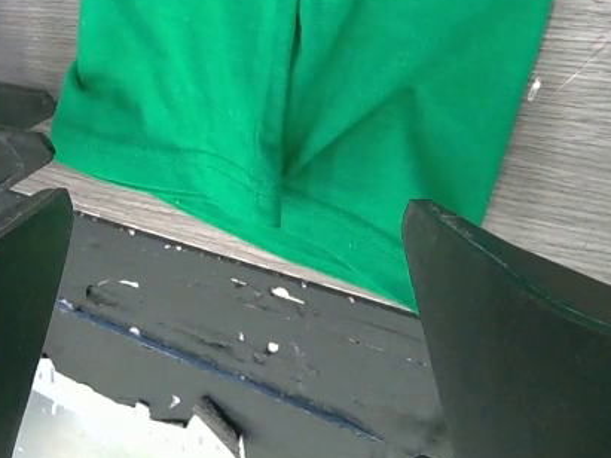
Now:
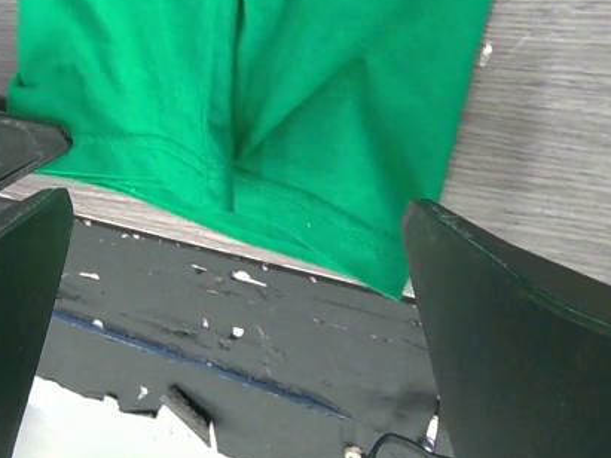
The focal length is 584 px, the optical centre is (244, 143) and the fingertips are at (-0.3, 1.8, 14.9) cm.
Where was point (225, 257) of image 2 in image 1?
[265, 273]
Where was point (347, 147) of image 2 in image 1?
[391, 172]
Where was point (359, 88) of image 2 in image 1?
[407, 116]
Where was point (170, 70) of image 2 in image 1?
[224, 90]
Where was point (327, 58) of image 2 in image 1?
[379, 86]
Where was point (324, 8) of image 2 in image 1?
[378, 37]
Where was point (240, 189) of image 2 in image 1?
[285, 207]
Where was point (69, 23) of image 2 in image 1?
[127, 40]
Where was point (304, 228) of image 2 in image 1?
[345, 248]
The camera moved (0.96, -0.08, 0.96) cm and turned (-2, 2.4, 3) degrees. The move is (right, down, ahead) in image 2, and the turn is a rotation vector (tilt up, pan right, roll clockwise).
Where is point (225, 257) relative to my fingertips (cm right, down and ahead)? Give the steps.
Match in image 1: (265, 273)
Lens distortion: small
Without the rotation = (265, 273) rotated by (2, -2.4, -3) degrees = (247, 251)
Parallax in x = 247 − 225 = 22 px
Pixels from centre = 247 − 244 = 3 px
Depth = (focal length × move right − pixels from centre × move ahead) ÷ parallax = (584 × 0.96 − 3 × 0.96) ÷ 22 = (560.64 − 2.88) ÷ 22 = 557.76 ÷ 22 = 25.4 cm
Right of the camera = (x − centre x) × depth ÷ focal length = (225 − 244) × 25.4 ÷ 584 = -0.8 cm
Down from the camera = (y − centre y) × depth ÷ focal length = (257 − 143) × 25.4 ÷ 584 = 5.0 cm
Offset = (right, down, depth) − fingertips = (-0.8, 5.0, 25.4) − (-0.3, 1.8, 14.9) = (-0.5, 3.2, 10.5) cm
Between the fingers? no
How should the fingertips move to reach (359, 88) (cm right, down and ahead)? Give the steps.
Match in image 1: (407, 116)
Lens distortion: small
Without the rotation = (407, 116) rotated by (2, -2.4, -3) degrees = (379, 88)
Parallax in x = 379 − 359 = 20 px
Pixels from centre = 379 − 244 = 135 px
Depth = (focal length × move right − pixels from centre × move ahead) ÷ parallax = (584 × 0.96 − 135 × 0.96) ÷ 20 = (560.64 − 129.6) ÷ 20 = 431.04 ÷ 20 = 21.6 cm
Right of the camera = (x − centre x) × depth ÷ focal length = (359 − 244) × 21.6 ÷ 584 = 4.3 cm
Down from the camera = (y − centre y) × depth ÷ focal length = (88 − 143) × 21.6 ÷ 584 = -2.0 cm
Offset = (right, down, depth) − fingertips = (4.3, -2.0, 21.6) − (-0.3, 1.8, 14.9) = (4.6, -3.8, 6.7) cm
Between the fingers? no
